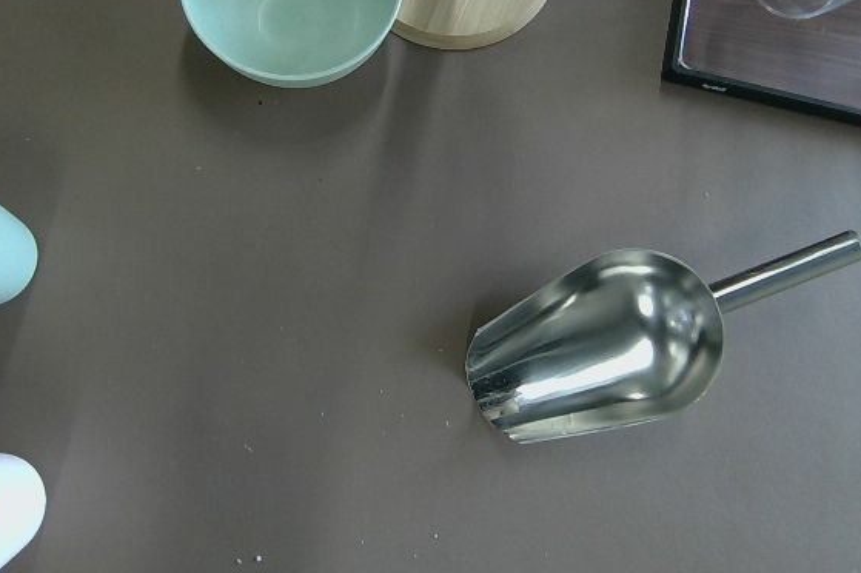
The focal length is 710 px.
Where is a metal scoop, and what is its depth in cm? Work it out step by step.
Pixel: (613, 345)
Opposite edges: (635, 250), (704, 390)
Span in pixels = sqrt((704 - 635)**2 + (390 - 250)**2) = 156 px
True span ~ 8.7 cm
Depth = focal length * true span / span in pixels = 710 * 8.7 / 156 = 39.6 cm
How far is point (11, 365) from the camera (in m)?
0.424
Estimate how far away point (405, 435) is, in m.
0.428
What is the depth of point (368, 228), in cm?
45.5
